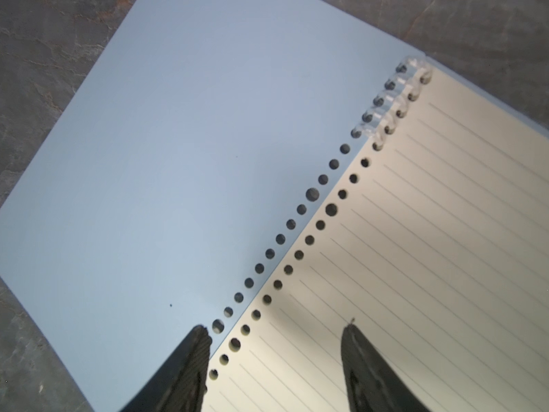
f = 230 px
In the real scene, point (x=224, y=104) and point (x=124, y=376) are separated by seventeen centimetres, point to point.
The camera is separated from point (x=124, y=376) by fourteen centimetres.
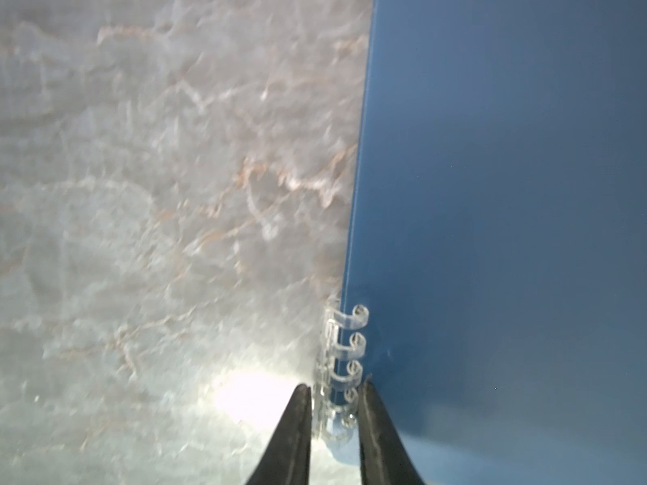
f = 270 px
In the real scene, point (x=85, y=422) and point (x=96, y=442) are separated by one centimetre, point to point.
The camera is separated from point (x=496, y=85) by eight centimetres.
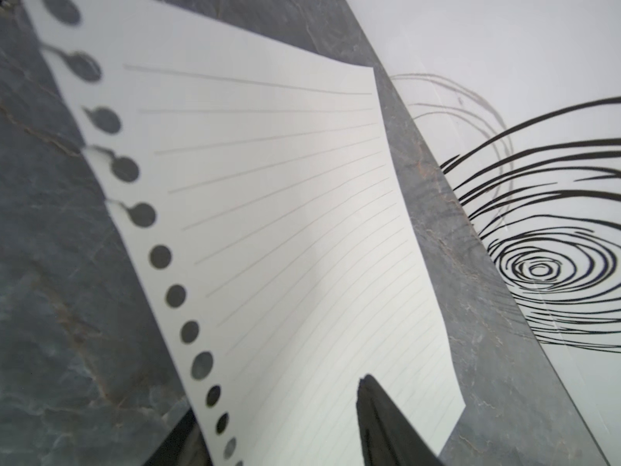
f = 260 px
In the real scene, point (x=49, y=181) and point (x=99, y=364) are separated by six centimetres, point to point.
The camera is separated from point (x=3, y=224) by seven centimetres.
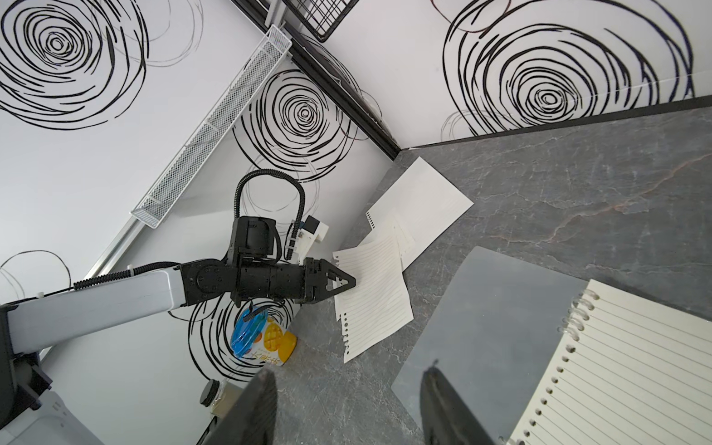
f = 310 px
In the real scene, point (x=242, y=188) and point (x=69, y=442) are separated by forty-six centimetres, point to point.
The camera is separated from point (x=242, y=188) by sixty-nine centimetres.
